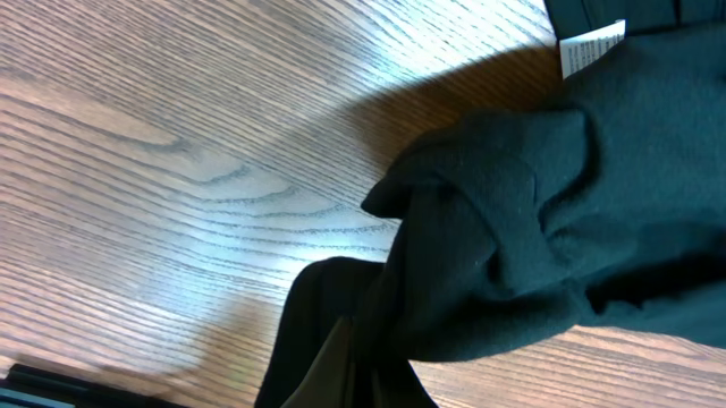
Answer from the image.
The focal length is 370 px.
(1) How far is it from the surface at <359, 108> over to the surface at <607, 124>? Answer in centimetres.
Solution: It comes to 12.5 centimetres.
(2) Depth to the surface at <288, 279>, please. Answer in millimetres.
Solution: Somewhere near 249 millimetres.
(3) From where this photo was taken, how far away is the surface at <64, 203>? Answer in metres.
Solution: The camera is 0.219 metres from the surface at <64, 203>.
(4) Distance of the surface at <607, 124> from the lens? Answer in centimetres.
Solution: Looks like 17.0 centimetres.
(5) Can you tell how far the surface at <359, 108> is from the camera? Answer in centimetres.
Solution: About 21.1 centimetres.
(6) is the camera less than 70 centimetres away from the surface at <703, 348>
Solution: Yes.
